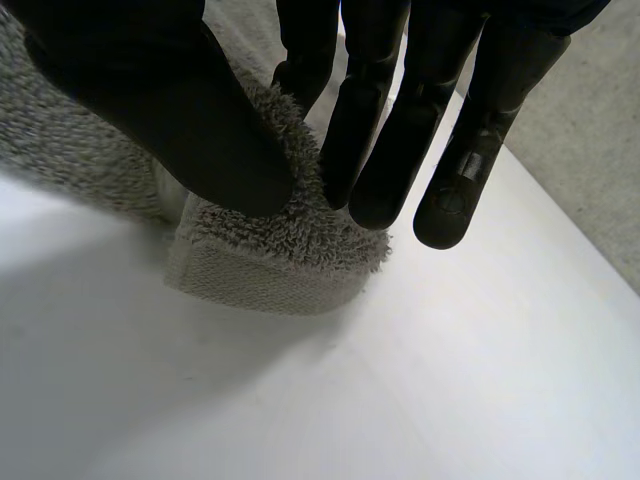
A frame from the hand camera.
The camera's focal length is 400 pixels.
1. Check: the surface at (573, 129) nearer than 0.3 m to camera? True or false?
False
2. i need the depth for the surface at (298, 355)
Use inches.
5.9 in
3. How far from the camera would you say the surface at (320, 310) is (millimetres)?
168 mm
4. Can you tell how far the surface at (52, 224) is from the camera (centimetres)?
12.5 cm
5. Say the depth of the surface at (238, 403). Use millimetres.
126 mm
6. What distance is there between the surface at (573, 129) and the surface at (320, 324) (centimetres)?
56.1 cm
